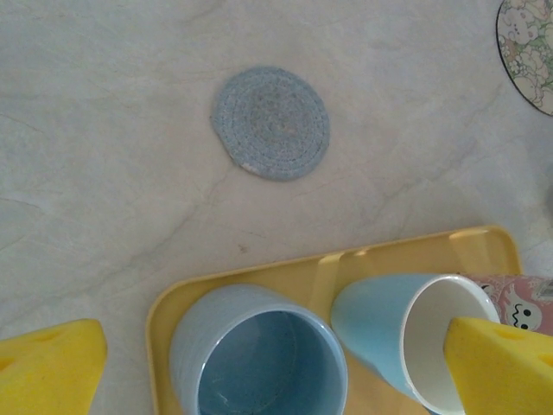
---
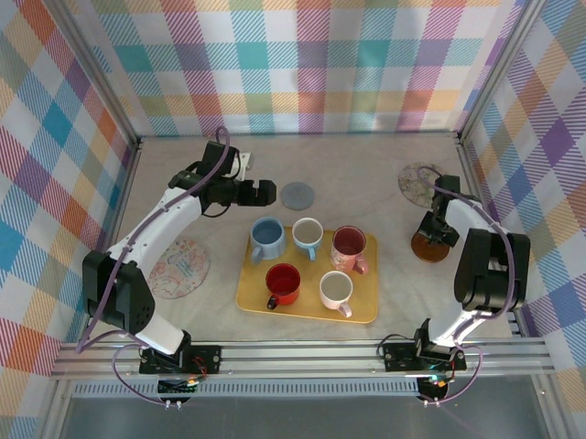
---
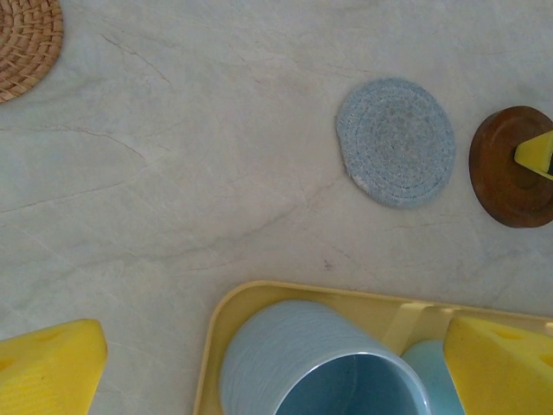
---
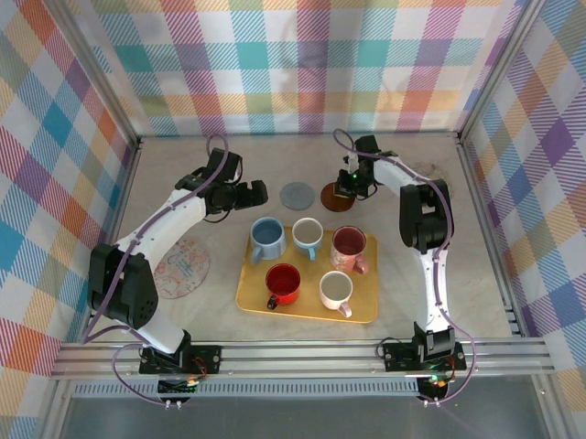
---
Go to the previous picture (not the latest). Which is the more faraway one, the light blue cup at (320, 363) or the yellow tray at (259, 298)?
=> The yellow tray
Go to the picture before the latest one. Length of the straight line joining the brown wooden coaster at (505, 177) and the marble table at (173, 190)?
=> Around 27.8 cm
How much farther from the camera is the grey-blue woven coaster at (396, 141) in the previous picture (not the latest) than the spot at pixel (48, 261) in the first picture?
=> 3.7 cm
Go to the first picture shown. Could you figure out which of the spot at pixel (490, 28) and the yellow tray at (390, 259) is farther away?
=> The spot at pixel (490, 28)
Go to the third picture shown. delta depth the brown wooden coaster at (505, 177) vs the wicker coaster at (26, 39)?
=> Around 8.9 cm
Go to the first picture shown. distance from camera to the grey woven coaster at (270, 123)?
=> Around 29.7 cm
